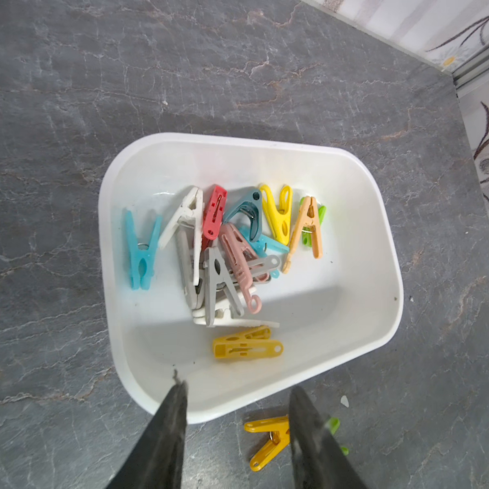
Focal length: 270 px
Q: If I poke the left side of the green clothespin at (333,423), as seen in the image, does it move closer to the brighter teal clothespin at (143,257)?
A: no
Q: As the camera sees it, on which side, right or left, is the green clothespin at (333,423) free to be touched without a sideways swipe also catching the brighter teal clothespin at (143,257)?
A: right
Q: If you spun the picture half a turn, which of the brighter teal clothespin at (143,257) or the green clothespin at (333,423) would sit lower in the frame?
A: the brighter teal clothespin
